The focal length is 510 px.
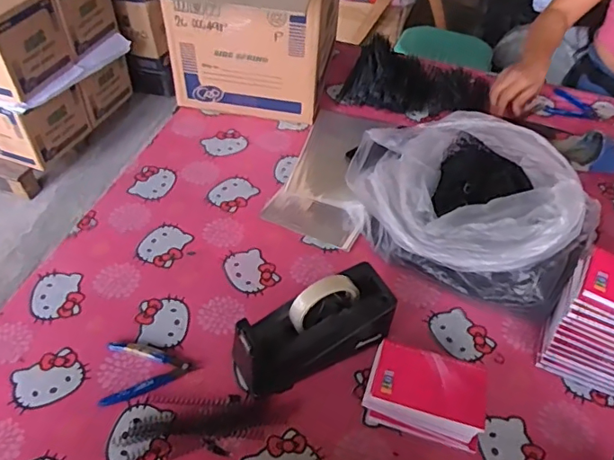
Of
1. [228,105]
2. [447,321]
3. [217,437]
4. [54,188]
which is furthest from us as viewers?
[54,188]

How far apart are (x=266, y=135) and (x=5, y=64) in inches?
52.54

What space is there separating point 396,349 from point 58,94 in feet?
6.386

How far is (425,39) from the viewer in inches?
77.68

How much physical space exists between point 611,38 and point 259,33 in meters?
0.805

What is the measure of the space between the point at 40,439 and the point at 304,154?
0.619 meters

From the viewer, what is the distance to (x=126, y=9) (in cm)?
246.6

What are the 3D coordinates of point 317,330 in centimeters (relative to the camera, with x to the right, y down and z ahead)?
(1.3, 12.4, 63.5)

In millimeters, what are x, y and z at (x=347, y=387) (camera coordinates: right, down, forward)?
(52, 204, 665)

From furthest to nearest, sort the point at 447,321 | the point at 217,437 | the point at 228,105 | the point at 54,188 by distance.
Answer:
1. the point at 54,188
2. the point at 228,105
3. the point at 447,321
4. the point at 217,437

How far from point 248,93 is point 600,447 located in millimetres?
818

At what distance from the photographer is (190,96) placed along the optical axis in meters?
1.044

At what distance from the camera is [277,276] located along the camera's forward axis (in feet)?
2.582

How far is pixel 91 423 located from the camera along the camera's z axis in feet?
2.037

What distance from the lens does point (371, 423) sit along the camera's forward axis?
63.6 cm

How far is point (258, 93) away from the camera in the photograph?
1.018m

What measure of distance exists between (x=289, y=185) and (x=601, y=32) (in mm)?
840

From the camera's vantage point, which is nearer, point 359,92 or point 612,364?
point 612,364

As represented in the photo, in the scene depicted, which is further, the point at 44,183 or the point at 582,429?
the point at 44,183

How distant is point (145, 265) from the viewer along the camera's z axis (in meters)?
0.796

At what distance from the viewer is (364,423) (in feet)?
2.079

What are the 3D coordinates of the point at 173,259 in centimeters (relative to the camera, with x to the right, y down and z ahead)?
(-20.9, 4.6, 80.2)

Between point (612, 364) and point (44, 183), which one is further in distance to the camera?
point (44, 183)
